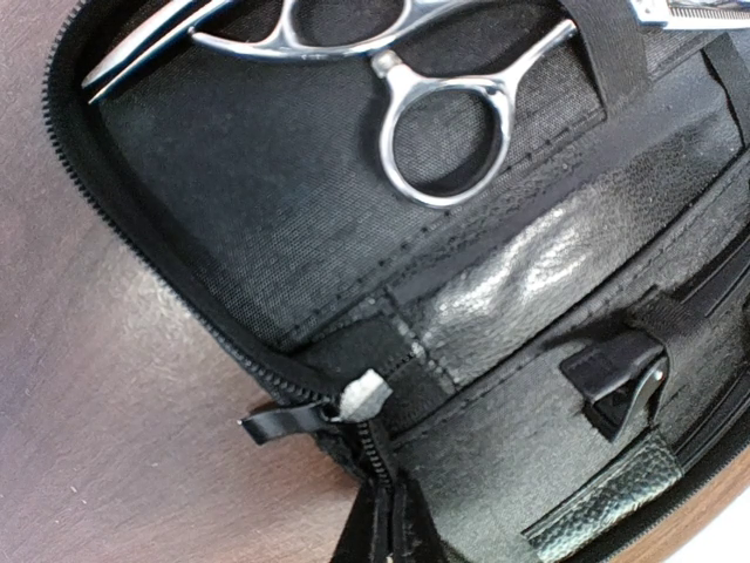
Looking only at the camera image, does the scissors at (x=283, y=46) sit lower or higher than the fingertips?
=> Higher.
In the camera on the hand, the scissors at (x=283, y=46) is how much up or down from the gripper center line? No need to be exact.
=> Up by 10 centimetres.
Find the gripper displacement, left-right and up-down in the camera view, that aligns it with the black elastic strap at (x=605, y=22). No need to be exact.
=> Right by 5 centimetres and up by 11 centimetres.
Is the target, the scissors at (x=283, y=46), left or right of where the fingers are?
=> Left.
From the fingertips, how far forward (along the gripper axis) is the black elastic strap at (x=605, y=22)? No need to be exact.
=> Roughly 2 centimetres.
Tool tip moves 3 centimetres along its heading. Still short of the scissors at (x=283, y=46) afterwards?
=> No.
